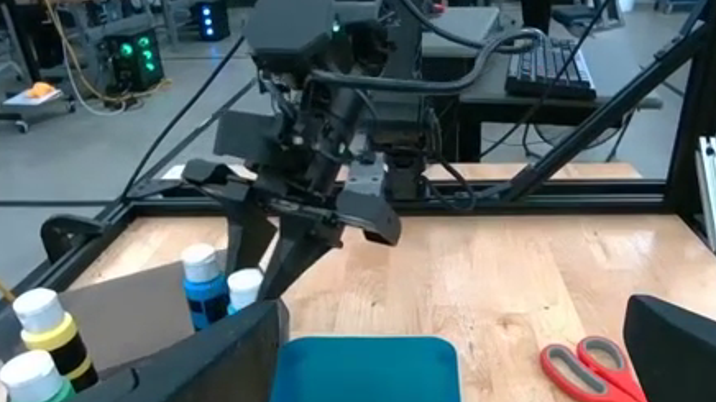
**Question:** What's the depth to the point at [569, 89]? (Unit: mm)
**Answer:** 893

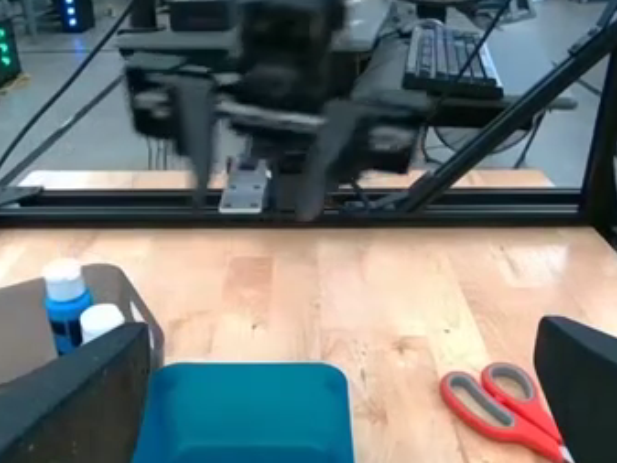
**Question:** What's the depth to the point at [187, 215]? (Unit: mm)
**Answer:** 698

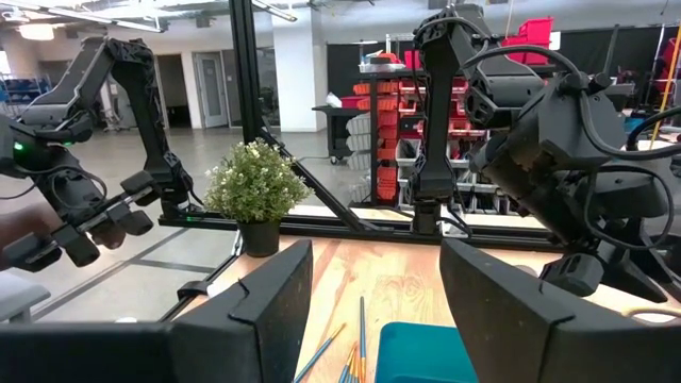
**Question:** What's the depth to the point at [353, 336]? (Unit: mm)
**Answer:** 460

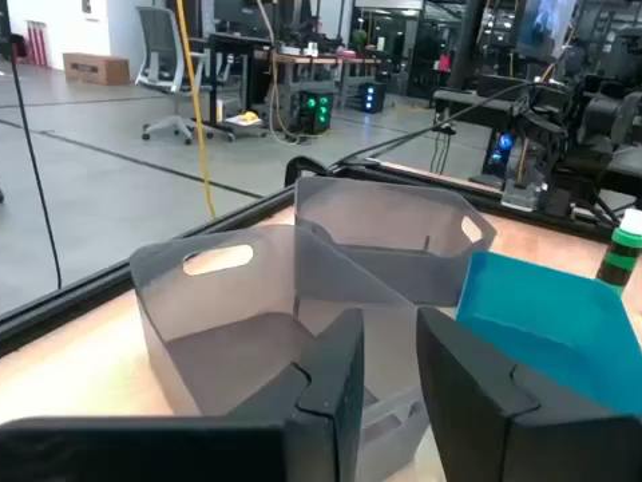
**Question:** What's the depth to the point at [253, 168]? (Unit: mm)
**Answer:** 3774

